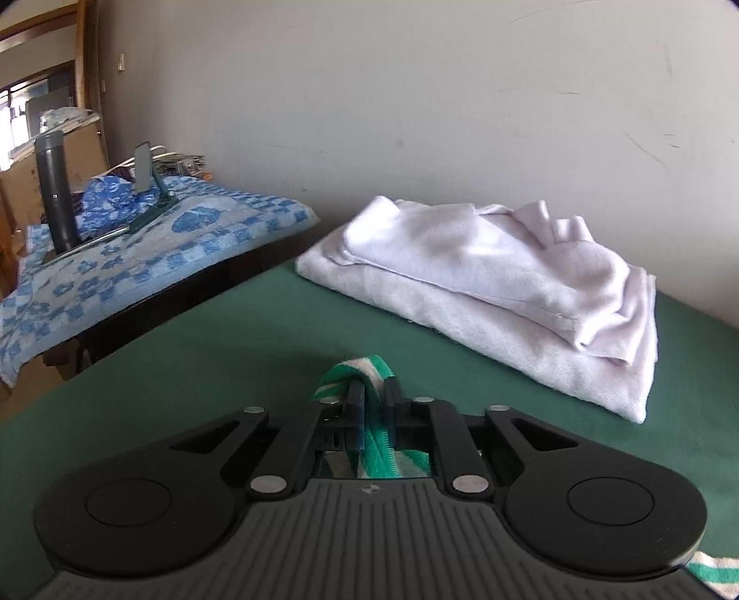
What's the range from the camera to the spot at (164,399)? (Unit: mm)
About 162 millimeters.

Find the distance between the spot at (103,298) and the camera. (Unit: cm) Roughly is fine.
About 28 centimeters.

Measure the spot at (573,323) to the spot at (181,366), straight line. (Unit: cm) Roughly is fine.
About 23 centimeters.

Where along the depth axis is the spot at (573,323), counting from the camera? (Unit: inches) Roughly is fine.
About 6 inches.

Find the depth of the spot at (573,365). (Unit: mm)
About 157 millimeters.

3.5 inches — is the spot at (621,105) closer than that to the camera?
No.

